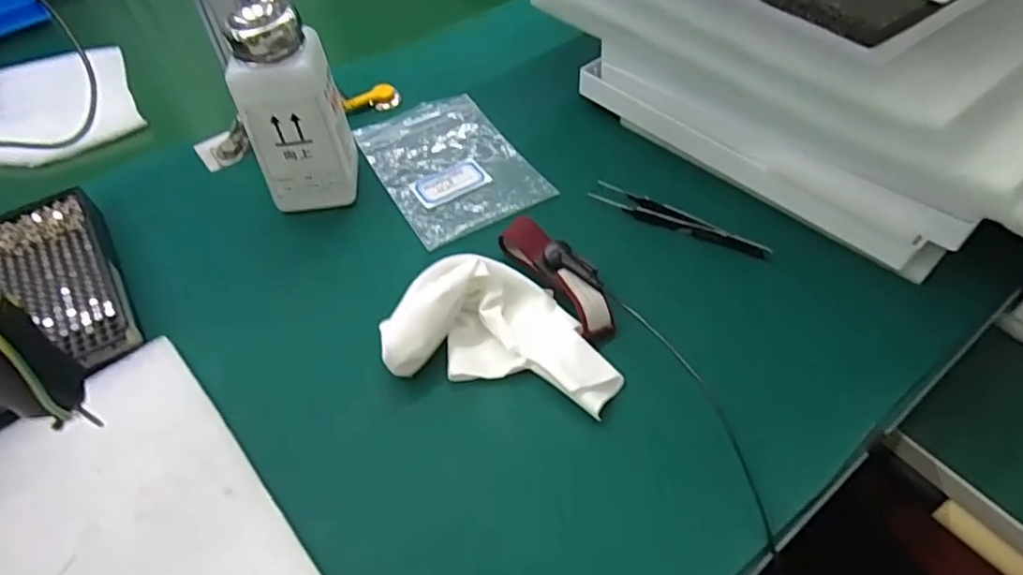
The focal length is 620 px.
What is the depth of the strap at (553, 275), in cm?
35.4
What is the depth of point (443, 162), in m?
0.43
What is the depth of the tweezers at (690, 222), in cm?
38.7
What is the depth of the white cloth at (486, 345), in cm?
32.7
